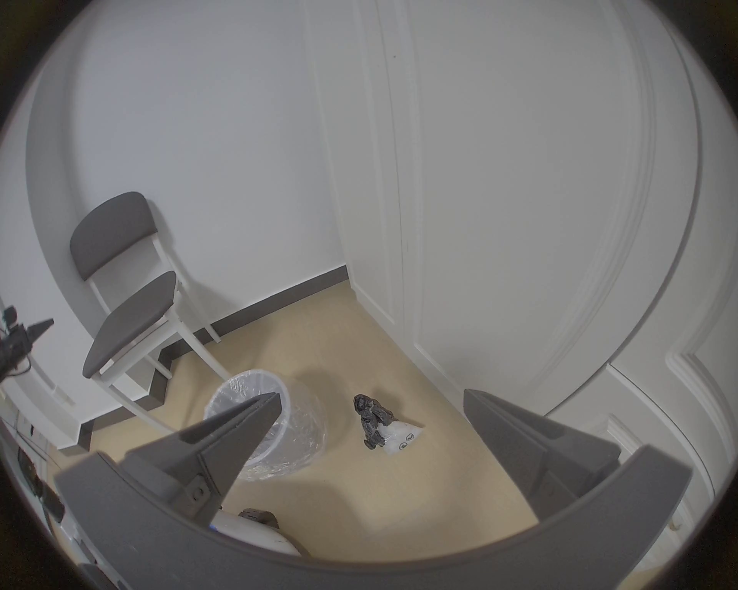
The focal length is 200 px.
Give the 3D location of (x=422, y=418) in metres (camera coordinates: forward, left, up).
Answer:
(0.521, -0.157, -0.362)

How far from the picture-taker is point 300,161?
0.71 m

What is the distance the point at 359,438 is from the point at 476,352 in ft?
1.34

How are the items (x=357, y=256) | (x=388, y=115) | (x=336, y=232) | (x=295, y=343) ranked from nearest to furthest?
(x=388, y=115)
(x=357, y=256)
(x=295, y=343)
(x=336, y=232)

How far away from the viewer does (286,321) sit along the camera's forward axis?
3.036 ft

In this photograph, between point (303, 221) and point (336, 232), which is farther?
point (336, 232)

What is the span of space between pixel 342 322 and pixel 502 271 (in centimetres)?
72.6

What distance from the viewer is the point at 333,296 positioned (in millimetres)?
1039

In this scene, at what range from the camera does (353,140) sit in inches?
15.40

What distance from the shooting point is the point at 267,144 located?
607 mm

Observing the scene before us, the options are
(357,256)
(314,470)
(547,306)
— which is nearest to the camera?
(547,306)

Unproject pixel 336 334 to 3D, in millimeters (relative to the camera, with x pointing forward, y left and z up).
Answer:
(827, 140, -162)

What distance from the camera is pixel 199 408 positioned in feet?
1.85

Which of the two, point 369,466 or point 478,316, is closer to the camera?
point 478,316

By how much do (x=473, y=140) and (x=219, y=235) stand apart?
2.971 feet

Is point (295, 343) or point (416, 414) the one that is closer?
point (416, 414)

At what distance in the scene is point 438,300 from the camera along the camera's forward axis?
1.281 feet

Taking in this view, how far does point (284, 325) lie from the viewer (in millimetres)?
901

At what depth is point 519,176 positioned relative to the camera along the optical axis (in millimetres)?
162

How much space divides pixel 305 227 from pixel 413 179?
0.69 meters

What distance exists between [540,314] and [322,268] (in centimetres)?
96.6

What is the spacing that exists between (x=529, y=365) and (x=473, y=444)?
1.201 ft

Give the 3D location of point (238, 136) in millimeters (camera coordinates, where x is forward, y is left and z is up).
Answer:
(534, 495, 601)
